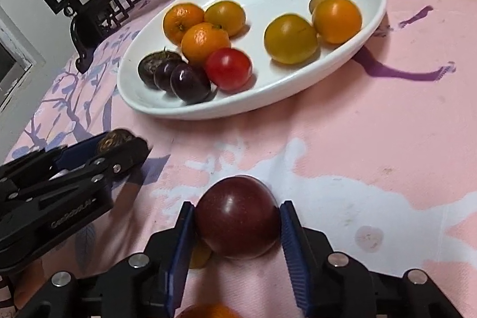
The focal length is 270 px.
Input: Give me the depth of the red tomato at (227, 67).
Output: around 7.0 inches
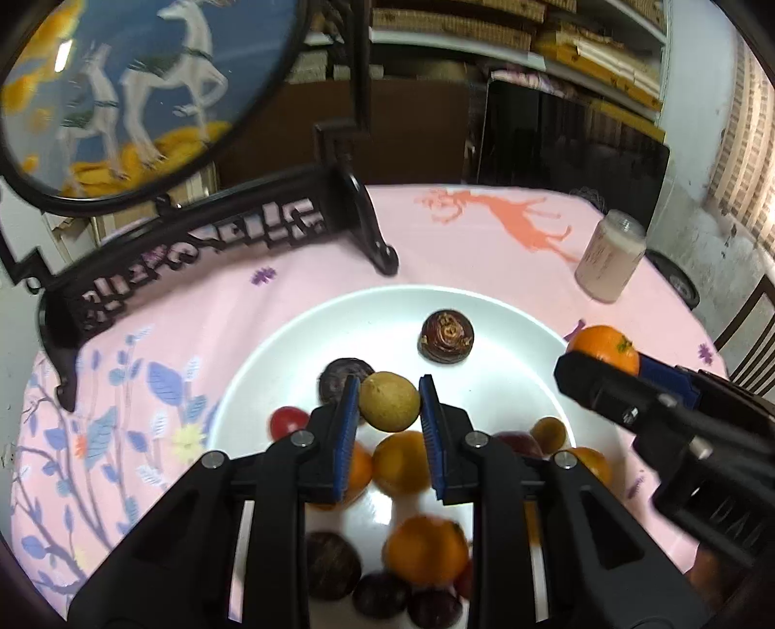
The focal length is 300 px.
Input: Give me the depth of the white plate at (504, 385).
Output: around 7.9 inches
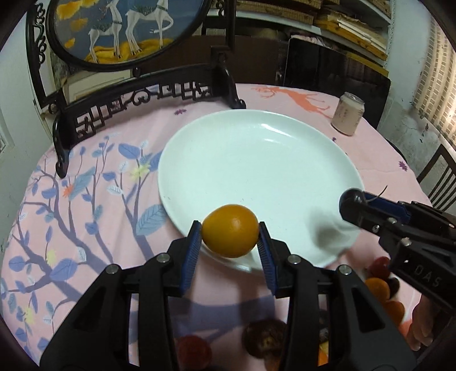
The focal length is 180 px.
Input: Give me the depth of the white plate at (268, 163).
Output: around 9.3 inches
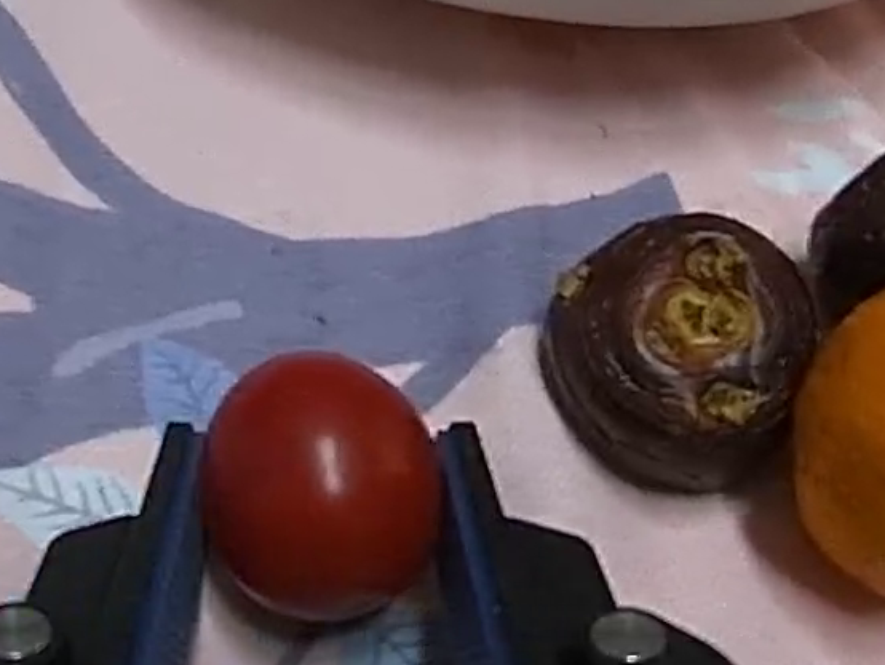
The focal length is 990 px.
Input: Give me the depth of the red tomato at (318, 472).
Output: around 4.1 inches
